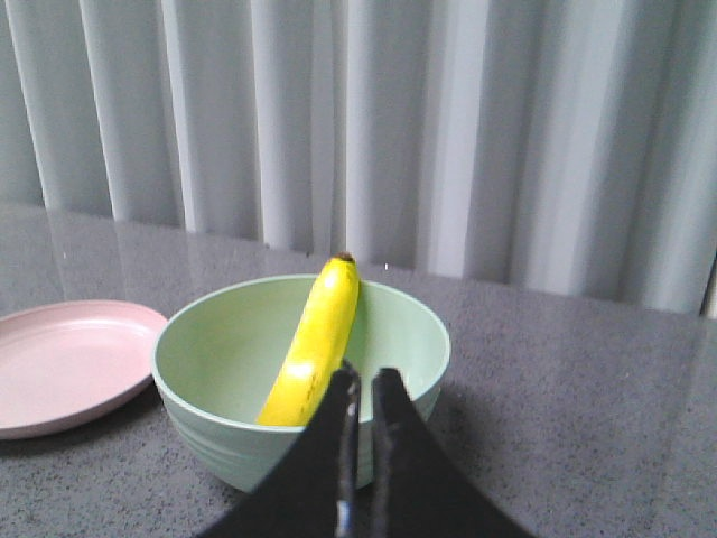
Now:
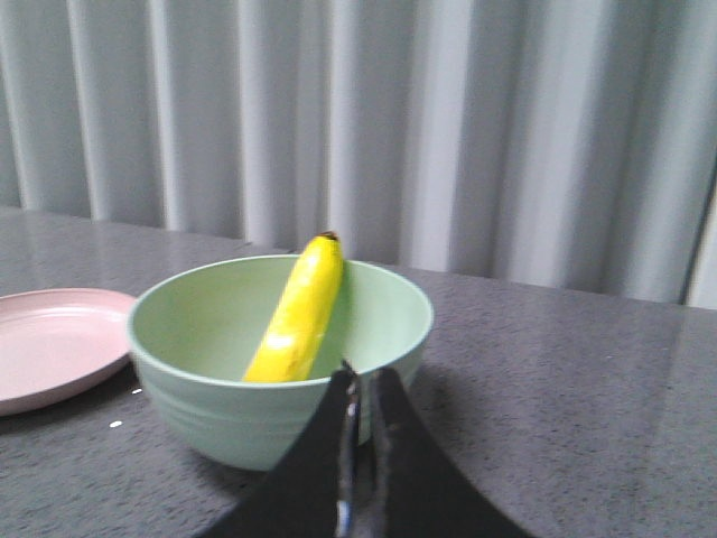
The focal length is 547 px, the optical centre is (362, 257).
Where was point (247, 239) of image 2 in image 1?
[264, 240]
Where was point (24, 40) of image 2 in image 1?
[40, 40]
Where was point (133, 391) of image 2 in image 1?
[161, 409]
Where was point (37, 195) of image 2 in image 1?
[57, 193]
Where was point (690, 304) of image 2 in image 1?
[710, 315]
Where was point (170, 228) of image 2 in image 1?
[188, 229]
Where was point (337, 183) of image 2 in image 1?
[354, 187]
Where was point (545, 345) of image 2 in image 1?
[562, 360]
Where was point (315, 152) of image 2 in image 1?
[331, 156]
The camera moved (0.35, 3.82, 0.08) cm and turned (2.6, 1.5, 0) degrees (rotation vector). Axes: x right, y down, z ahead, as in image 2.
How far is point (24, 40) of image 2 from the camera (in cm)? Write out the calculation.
Same point in image 1: (40, 40)
Lens distortion: small
With the camera's turn undone = (40, 40) rotated by (-2.6, -1.5, 0) degrees = (26, 65)
Disparity in y = 65 − 40 = 25 px
Pixels from centre = 65 − 257 = -192 px
Depth = (focal length × move down − pixels from centre × move ahead) / disparity = (547 × 3.82 − (-192) × 0.08) / 25 = (2089.54 − (-15.36)) / 25 = 2104.9 / 25 = 84.2 cm
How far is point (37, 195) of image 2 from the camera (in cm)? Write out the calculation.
Same point in image 1: (57, 193)
Lens distortion: small
With the camera's turn undone = (57, 193) rotated by (-2.6, -1.5, 0) degrees = (39, 217)
Disparity in y = 217 − 195 = 22 px
Pixels from centre = 217 − 257 = -40 px
Depth = (focal length × move down − pixels from centre × move ahead) / disparity = (547 × 3.82 − (-40) × 0.08) / 22 = (2089.54 − (-3.2)) / 22 = 2092.74 / 22 = 95.1 cm
